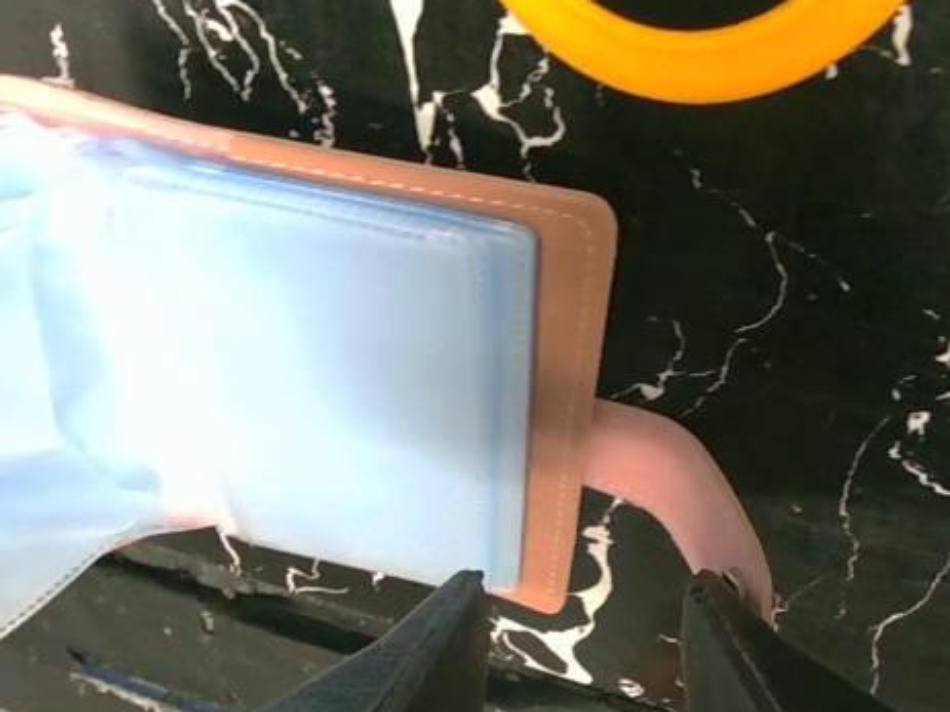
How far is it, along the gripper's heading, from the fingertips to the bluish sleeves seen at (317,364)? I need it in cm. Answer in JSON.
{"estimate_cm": 3.2}
